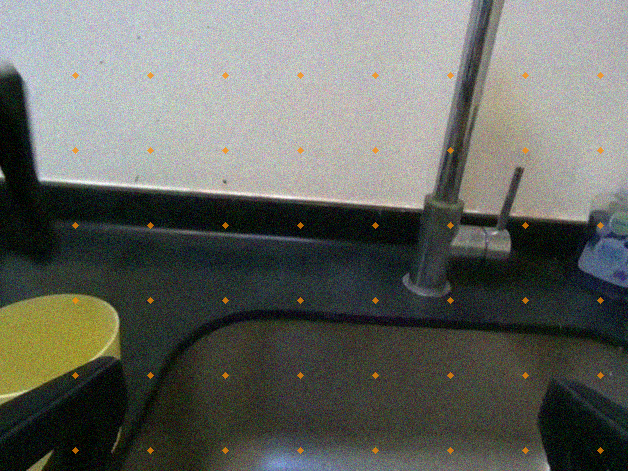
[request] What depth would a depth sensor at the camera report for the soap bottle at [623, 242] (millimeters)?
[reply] approx. 416 mm
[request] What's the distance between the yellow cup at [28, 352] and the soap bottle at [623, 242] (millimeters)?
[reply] approx. 508 mm
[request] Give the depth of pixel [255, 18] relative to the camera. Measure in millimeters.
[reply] approx. 428 mm
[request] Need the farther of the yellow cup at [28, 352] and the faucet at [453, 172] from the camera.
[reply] the faucet
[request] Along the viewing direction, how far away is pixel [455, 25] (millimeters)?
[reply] approx. 423 mm
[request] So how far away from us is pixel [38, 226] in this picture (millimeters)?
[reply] approx. 203 mm
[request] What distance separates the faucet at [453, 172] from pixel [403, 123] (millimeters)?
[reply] approx. 118 mm
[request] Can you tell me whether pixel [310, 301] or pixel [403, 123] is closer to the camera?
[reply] pixel [310, 301]
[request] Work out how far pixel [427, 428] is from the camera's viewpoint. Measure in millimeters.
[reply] approx. 430 mm
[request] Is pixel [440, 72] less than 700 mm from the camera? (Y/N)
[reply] Y
